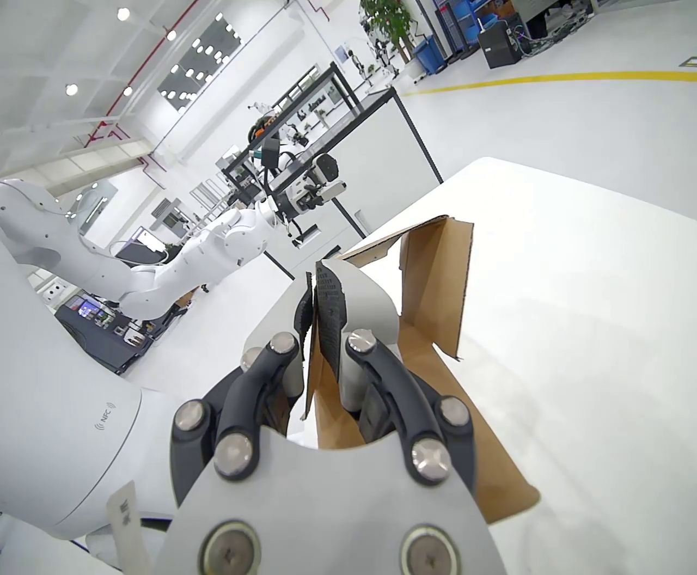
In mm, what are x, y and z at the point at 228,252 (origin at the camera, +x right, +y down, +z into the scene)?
(-235, -62, 560)

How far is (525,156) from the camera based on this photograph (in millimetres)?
1632

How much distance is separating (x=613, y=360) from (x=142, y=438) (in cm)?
58.9

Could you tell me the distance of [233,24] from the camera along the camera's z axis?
4.79 metres

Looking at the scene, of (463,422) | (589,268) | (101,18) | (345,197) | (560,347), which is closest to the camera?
(463,422)

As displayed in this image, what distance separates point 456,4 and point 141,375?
746.6 cm

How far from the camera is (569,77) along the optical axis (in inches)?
72.93

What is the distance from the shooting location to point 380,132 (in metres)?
0.89

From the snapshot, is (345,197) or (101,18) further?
(101,18)

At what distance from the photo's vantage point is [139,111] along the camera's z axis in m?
5.44

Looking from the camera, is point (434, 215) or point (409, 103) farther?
point (409, 103)

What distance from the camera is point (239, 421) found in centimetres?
6.4

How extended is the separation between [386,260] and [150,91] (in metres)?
7.35

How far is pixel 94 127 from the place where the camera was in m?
4.99

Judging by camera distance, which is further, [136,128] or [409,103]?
[136,128]

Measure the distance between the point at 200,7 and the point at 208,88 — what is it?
137.0 centimetres

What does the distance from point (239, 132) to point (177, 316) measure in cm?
423.2

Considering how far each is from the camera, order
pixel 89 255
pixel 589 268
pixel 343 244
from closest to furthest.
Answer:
pixel 589 268 → pixel 89 255 → pixel 343 244

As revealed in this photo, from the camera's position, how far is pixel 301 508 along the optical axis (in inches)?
1.96

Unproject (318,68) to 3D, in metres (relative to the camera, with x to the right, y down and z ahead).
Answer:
(-0.389, -4.409, 5.165)

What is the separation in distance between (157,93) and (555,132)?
715.1 centimetres

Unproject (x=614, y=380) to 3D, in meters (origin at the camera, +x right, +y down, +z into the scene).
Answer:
(0.265, 0.093, 0.226)

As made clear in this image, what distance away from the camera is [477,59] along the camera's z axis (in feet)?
12.55
